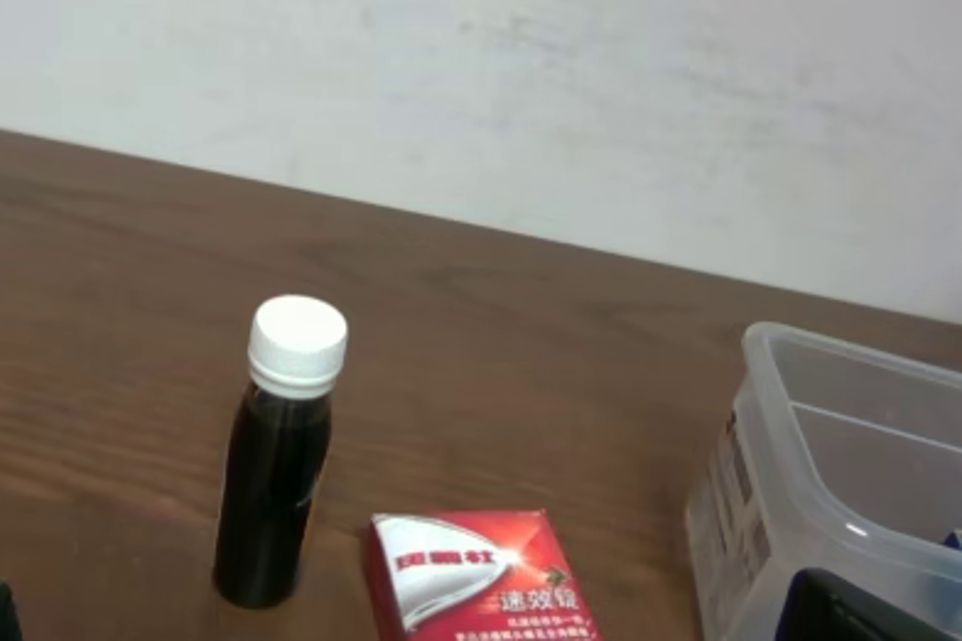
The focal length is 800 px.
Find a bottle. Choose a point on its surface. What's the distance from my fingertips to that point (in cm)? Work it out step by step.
Where the fingertips would meet: at (372, 615), depth ~ 9.5 cm
Bottle: at (280, 440), depth ~ 25.0 cm
Ahead = object depth - fingertip depth = 25.0 - 9.5 = 15.5 cm
Right of the fingertips ~ -3.0 cm
Down from the fingertips ~ 0.0 cm
Distance = sqrt(ahead**2 + right**2 + down**2) = sqrt(15.5**2 + (-3.0)**2 + 0.0**2) = 15.8 cm
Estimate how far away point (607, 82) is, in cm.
54.2
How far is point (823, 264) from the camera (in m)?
0.61
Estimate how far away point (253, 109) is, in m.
0.56
